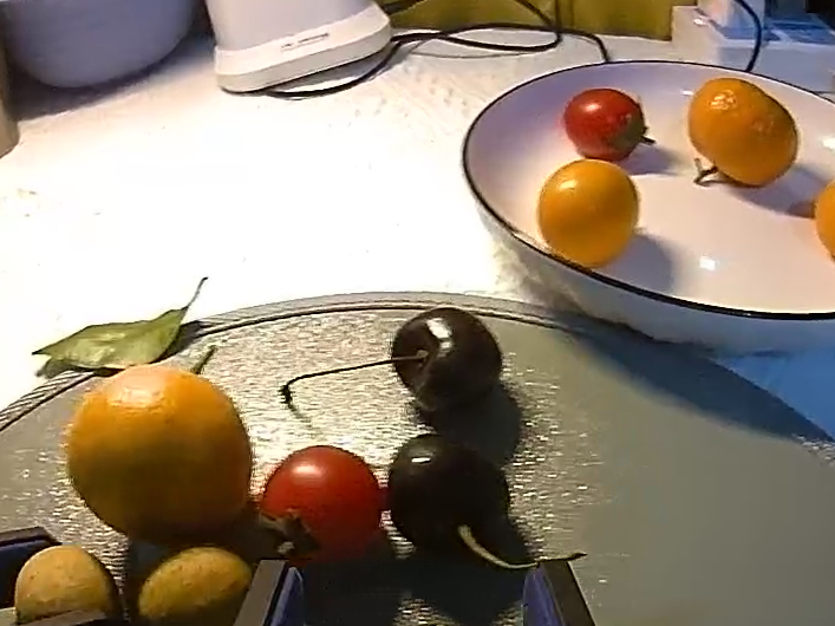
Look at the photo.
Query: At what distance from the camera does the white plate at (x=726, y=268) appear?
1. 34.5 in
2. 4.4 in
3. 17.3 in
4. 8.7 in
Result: 4
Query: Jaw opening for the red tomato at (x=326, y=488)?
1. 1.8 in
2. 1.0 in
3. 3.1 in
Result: 2
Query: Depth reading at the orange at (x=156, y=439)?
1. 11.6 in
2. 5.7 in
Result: 2
